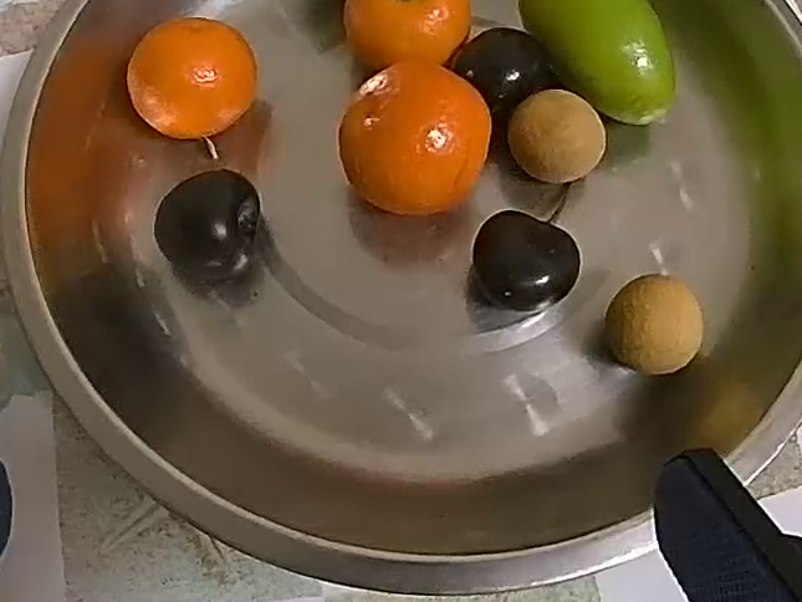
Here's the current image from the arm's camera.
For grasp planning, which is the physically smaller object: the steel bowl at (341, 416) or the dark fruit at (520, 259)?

the dark fruit

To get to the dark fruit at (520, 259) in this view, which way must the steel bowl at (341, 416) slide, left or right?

right

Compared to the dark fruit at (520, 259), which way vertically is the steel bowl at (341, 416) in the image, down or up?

down

